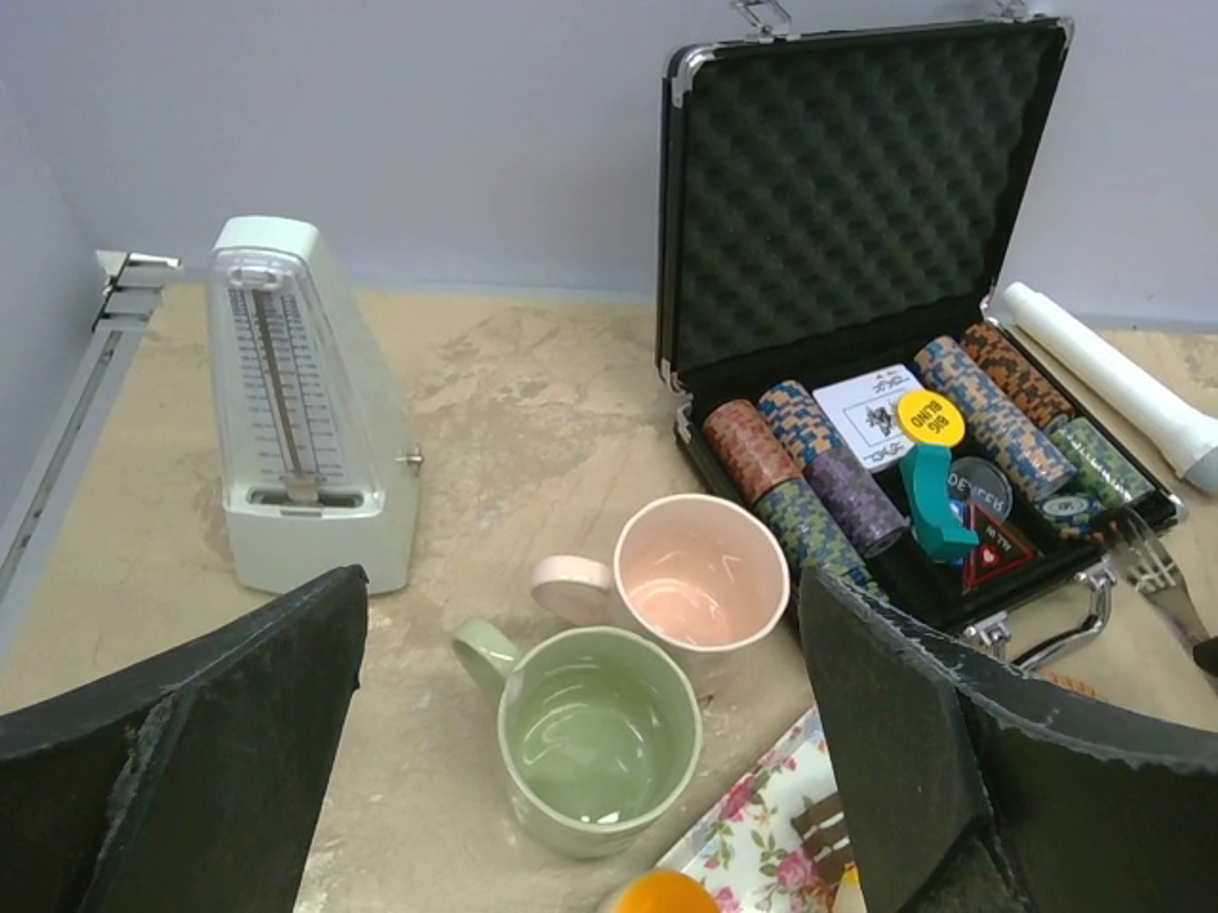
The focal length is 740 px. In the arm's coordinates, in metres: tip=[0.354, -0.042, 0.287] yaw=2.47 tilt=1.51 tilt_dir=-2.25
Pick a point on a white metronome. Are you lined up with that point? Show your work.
White metronome: at (318, 447)
Going straight down, the gripper lands at: (542, 818)
Gap right in the picture ≈ -0.119 m
Gap up in the picture ≈ 0.157 m
Picture right, in the arm's axes = (cos(yaw), sin(yaw)) = (cos(2.47), sin(2.47)) = (-0.783, 0.622)
Picture up, in the arm's axes = (-sin(yaw), cos(yaw)) = (-0.622, -0.783)
Move = gap right × picture right + gap up × picture up = -0.119 × (-0.783, 0.622) + 0.157 × (-0.622, -0.783) = (-0.004, -0.197) m
Target = tip + move = (0.354, -0.042) + (-0.004, -0.197) = (0.350, -0.239) m
Distance to move = √((-0.004)² + (-0.197)²) = 0.197 m
Lined up (within 0.02 m)? 0.197 ≥ 0.02, so no
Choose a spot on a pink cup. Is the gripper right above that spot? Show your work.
Pink cup: at (695, 581)
Going straight down, the gripper lands at: (542, 818)
Gap right in the picture ≈ 0.083 m
Gap up in the picture ≈ 0.143 m
Picture right, in the arm's axes = (cos(yaw), sin(yaw)) = (cos(2.47), sin(2.47)) = (-0.783, 0.622)
Picture up, in the arm's axes = (-sin(yaw), cos(yaw)) = (-0.622, -0.783)
Move = gap right × picture right + gap up × picture up = 0.083 × (-0.783, 0.622) + 0.143 × (-0.622, -0.783) = (-0.154, -0.060) m
Target = tip + move = (0.354, -0.042) + (-0.154, -0.060) = (0.200, -0.102) m
Distance to move = √((-0.154)² + (-0.060)²) = 0.165 m
Lined up (within 0.02 m)? 0.165 ≥ 0.02, so no
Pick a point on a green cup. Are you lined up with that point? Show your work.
Green cup: at (598, 712)
Going straight down, the gripper lands at: (542, 818)
Gap right in the picture ≈ 0.028 m
Gap up in the picture ≈ 0.066 m
Picture right, in the arm's axes = (cos(yaw), sin(yaw)) = (cos(2.47), sin(2.47)) = (-0.783, 0.622)
Picture up, in the arm's axes = (-sin(yaw), cos(yaw)) = (-0.622, -0.783)
Move = gap right × picture right + gap up × picture up = 0.028 × (-0.783, 0.622) + 0.066 × (-0.622, -0.783) = (-0.063, -0.034) m
Target = tip + move = (0.354, -0.042) + (-0.063, -0.034) = (0.291, -0.076) m
Distance to move = √((-0.063)² + (-0.034)²) = 0.072 m
Lined up (within 0.02 m)? 0.072 ≥ 0.02, so no
